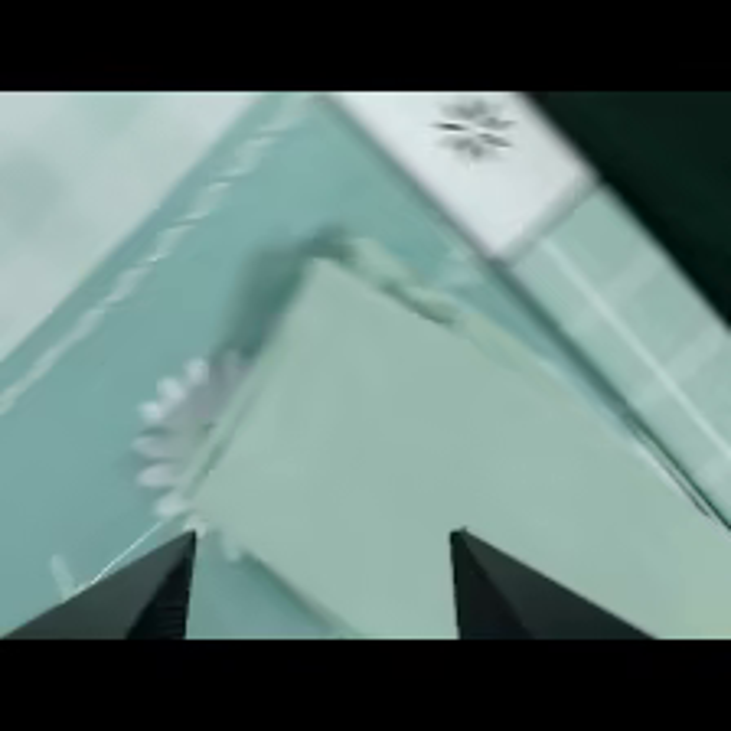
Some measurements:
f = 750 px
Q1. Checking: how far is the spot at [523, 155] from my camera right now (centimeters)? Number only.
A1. 41.5

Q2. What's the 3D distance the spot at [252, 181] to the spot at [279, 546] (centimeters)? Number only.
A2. 21.2

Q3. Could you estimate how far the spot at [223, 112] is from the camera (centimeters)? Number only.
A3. 43.2

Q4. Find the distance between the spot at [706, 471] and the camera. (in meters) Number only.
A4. 0.420

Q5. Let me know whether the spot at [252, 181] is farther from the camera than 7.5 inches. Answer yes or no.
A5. Yes.

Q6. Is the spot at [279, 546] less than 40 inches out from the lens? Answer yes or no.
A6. Yes.

